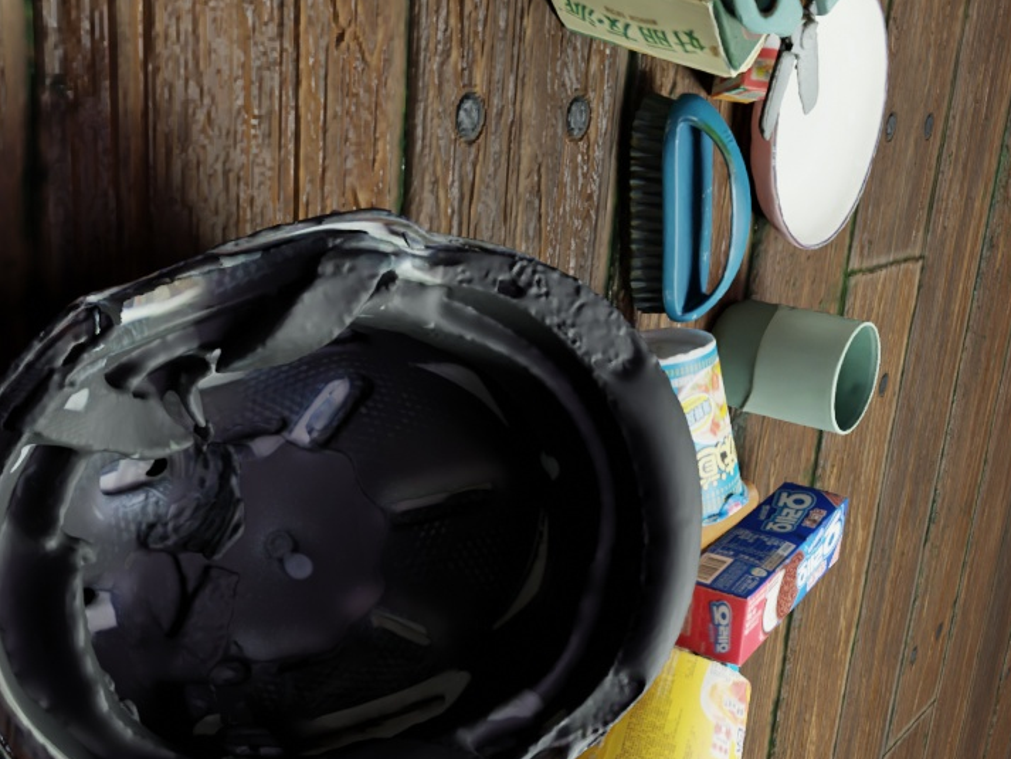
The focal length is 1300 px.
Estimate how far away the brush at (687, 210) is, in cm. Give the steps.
Opposite edges: (690, 93), (690, 321)
True span across the line of sight ≈ 14.1 cm
Apparent span = 321 - 93 = 228 px
Distance from the camera = focal length · true span / apparent span = 1300 · 14.1 / 228 = 80.4 cm
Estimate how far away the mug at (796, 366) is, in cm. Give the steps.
Opposite edges: (711, 332), (879, 368)
True span across the line of sight ≈ 12.7 cm
Apparent span = √((879 - 711)² + (368 - 332)²) = 172 px
Distance from the camera = focal length · true span / apparent span = 1300 · 12.7 / 172 = 96.0 cm
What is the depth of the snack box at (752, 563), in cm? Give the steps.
Opposite edges: (828, 492), (683, 648)
True span across the line of sight ≈ 15.6 cm
Apparent span = √((828 - 683)² + (648 - 492)²) = 213 px
Distance from the camera = focal length · true span / apparent span = 1300 · 15.6 / 213 = 95.2 cm
